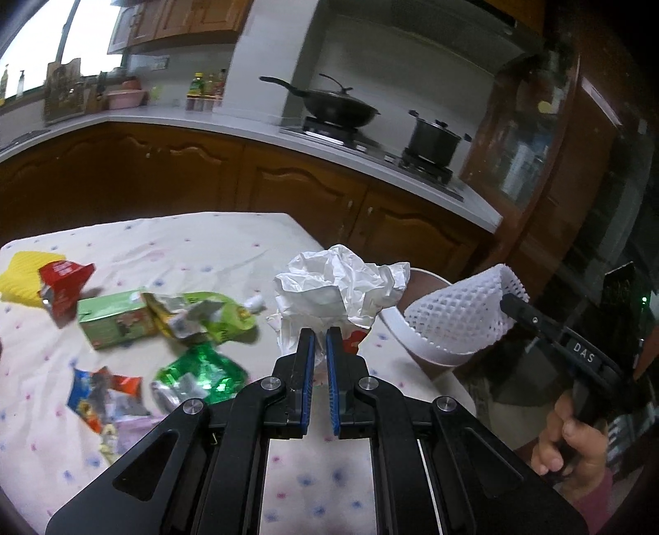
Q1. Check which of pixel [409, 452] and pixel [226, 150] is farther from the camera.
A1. pixel [226, 150]

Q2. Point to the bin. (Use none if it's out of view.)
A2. [433, 354]

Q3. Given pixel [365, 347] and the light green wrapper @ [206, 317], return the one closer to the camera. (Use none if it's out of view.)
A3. light green wrapper @ [206, 317]

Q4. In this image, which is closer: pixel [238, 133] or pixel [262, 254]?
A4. pixel [262, 254]

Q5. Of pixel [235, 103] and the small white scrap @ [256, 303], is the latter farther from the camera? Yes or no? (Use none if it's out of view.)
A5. no

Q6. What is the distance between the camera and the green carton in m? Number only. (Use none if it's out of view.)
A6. 0.187

